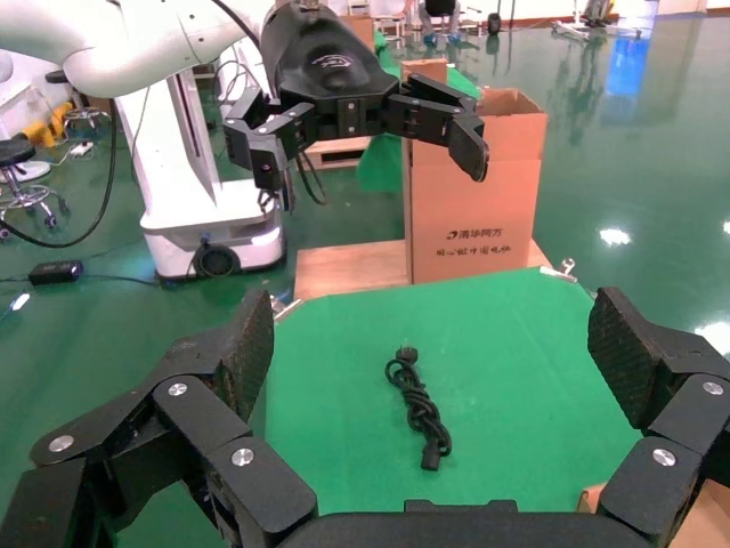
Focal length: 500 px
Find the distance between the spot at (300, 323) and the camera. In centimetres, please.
88.3
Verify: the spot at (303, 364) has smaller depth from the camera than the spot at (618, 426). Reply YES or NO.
NO
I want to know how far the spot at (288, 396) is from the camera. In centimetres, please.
73.9
